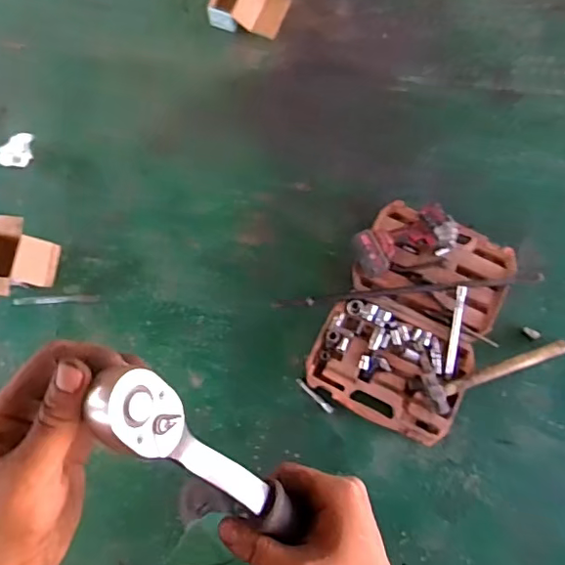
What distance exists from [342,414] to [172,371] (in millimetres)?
469

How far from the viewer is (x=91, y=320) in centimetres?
150.2

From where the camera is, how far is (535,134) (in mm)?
1588

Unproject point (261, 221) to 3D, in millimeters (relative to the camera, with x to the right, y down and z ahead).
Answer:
(-60, -176, 1562)

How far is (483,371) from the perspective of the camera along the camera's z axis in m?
1.437

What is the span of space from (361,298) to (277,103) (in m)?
0.615

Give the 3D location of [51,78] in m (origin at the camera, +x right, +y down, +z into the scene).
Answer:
(-0.757, -0.668, 1.778)

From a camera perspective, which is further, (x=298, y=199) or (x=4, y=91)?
(x=4, y=91)

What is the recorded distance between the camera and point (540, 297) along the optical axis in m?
1.479

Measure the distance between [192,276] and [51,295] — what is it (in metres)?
0.398

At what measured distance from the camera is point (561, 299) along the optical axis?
4.895 feet

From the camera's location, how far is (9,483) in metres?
0.260

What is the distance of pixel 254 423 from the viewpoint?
1.455 metres

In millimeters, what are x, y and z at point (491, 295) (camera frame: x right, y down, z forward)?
(560, 35, 1457)

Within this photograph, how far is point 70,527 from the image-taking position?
0.312 meters

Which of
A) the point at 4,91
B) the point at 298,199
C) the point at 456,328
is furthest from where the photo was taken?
the point at 4,91

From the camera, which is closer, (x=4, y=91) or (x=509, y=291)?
(x=509, y=291)

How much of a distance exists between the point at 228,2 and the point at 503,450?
5.059 feet

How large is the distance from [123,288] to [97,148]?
0.455 m

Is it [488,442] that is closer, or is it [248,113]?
[488,442]

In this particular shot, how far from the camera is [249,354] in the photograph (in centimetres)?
148.6

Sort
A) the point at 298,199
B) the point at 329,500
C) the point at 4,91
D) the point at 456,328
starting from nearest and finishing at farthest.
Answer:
1. the point at 329,500
2. the point at 456,328
3. the point at 298,199
4. the point at 4,91

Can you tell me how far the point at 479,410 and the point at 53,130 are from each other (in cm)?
149.8
